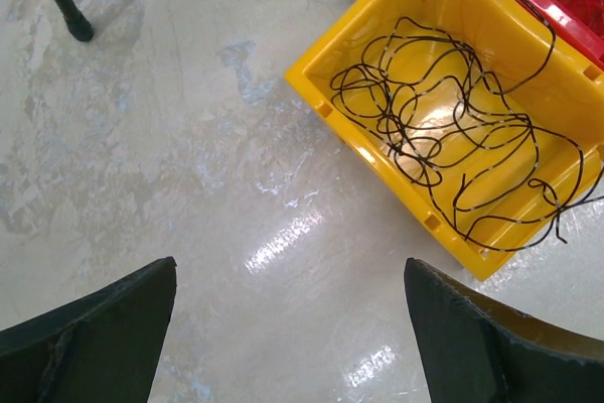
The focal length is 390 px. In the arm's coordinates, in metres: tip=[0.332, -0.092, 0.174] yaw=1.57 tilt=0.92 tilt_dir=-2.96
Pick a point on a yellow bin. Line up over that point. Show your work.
Yellow bin: pixel (573, 101)
Spot straight below the gripper: (345, 243)
Offset right in the image ≈ 0.142 m
Offset up in the image ≈ 0.087 m
Image right, in the arm's axes = (cos(yaw), sin(yaw)) = (cos(1.57), sin(1.57)) = (0.001, 1.000)
Image up, in the arm's axes = (-sin(yaw), cos(yaw)) = (-1.000, 0.001)
Move = offset right × image right + offset up × image up = 0.142 × (0.001, 1.000) + 0.087 × (-1.000, 0.001) = (-0.087, 0.142) m
Target = tip + move = (0.332, -0.092) + (-0.087, 0.142) = (0.245, 0.050) m
Distance to move = √((-0.087)² + 0.142²) = 0.167 m
Lined up before moving (within 0.02 m)? 0.167 ≥ 0.02, so no
